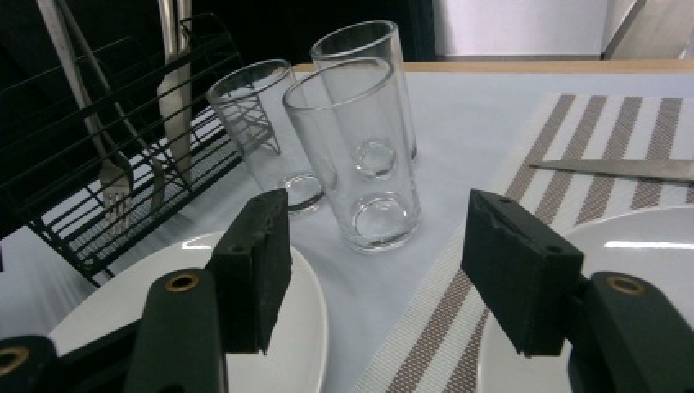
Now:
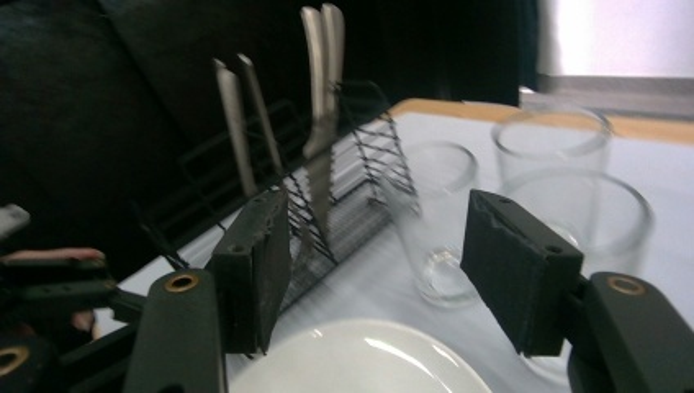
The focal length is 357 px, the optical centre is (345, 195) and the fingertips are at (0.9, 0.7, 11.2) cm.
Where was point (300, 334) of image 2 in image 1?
[162, 249]
